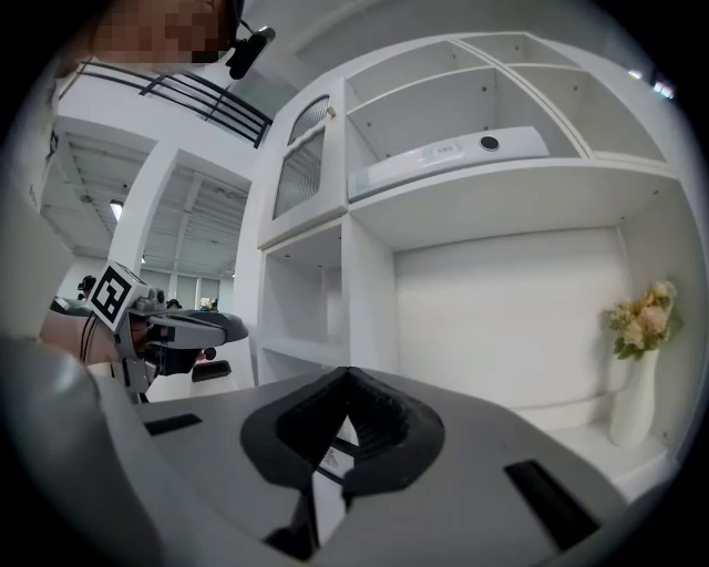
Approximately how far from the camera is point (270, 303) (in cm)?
41.9

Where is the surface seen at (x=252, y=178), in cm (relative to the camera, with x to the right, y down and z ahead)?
(-100.6, -107.4, 137.4)

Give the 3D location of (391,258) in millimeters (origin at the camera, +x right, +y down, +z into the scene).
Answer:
(109, -73, 447)

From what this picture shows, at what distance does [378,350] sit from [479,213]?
0.328 meters

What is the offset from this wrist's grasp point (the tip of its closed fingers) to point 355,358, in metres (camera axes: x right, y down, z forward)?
(0.012, 0.063, 0.145)

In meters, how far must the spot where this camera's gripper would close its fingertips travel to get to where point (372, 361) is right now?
0.221

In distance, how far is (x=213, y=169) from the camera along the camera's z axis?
1.119 m

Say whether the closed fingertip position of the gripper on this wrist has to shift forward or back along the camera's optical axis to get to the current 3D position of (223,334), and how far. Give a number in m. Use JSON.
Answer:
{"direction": "forward", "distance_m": 0.079}

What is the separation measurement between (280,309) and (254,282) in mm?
673

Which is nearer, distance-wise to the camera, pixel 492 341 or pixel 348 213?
pixel 348 213

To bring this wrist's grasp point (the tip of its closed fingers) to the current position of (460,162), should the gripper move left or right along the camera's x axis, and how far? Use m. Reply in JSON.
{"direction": "right", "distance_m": 0.155}

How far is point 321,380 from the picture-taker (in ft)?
0.303

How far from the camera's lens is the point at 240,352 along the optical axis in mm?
645

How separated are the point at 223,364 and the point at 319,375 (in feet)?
2.396

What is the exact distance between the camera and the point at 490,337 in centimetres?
31.7

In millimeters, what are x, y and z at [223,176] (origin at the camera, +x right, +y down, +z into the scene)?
(-1268, -1072, 1235)

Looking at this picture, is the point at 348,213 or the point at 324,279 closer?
the point at 348,213

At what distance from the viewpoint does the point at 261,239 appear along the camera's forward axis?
0.411 metres

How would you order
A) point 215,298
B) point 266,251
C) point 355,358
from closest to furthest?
point 355,358
point 266,251
point 215,298

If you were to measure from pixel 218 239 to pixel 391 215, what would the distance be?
390.9 cm

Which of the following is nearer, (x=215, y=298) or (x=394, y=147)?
(x=394, y=147)

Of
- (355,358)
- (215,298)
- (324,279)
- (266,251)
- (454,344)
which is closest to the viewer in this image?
(355,358)

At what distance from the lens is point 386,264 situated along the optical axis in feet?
1.317

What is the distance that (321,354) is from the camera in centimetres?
27.9

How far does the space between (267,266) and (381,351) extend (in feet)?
1.169

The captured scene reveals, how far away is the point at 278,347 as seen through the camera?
34.3 cm

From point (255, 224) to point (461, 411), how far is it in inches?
54.03
